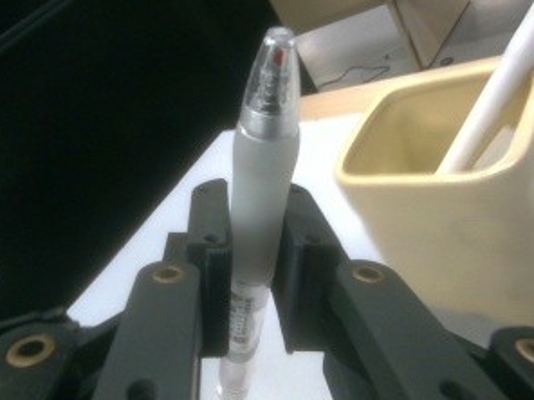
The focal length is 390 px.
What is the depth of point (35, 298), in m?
1.164
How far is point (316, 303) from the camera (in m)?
0.078
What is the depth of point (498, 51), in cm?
144.6
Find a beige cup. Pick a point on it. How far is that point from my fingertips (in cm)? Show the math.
Where the fingertips would meet: pixel (243, 206), depth ≈ 11.2 cm
Beige cup: pixel (477, 231), depth ≈ 16.3 cm
Ahead = object depth − fingertip depth = 16.3 − 11.2 = 5.1 cm
Right of the fingertips ≈ 10.2 cm
Down from the fingertips ≈ 1.3 cm
Distance = √(ahead² + right² + down²) = √(5.1² + 10.2² + 1.3²) = 11.5 cm
